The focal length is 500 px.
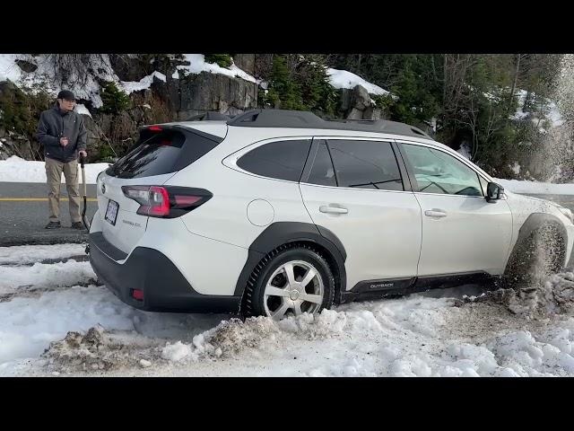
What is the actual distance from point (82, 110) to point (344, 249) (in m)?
15.9

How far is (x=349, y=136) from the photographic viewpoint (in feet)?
14.0

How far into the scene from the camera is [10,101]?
1622 centimetres

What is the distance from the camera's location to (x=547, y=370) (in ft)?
11.0

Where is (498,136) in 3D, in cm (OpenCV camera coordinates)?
(961, -357, 2259)

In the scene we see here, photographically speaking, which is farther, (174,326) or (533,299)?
(533,299)

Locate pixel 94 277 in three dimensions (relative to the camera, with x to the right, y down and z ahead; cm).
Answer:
(-194, 63, 501)

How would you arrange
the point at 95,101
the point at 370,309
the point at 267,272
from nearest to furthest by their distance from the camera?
1. the point at 267,272
2. the point at 370,309
3. the point at 95,101

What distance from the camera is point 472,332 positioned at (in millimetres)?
4070

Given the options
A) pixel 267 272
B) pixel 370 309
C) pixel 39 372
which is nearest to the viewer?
pixel 39 372

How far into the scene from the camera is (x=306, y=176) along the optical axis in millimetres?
3980

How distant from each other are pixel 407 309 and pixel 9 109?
16007 millimetres

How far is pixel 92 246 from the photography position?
4148 millimetres

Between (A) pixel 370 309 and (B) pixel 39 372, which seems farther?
(A) pixel 370 309

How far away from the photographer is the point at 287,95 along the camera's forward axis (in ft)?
68.2

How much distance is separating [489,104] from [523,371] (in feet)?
72.0

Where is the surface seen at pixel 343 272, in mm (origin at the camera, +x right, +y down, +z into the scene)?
(458, 465, 4055)

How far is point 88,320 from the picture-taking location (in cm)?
394

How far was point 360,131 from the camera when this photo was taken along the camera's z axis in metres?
4.39

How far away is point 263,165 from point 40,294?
7.75ft

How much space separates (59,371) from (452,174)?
12.1ft

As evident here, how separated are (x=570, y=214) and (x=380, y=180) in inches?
104

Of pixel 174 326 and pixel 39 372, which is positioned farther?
pixel 174 326
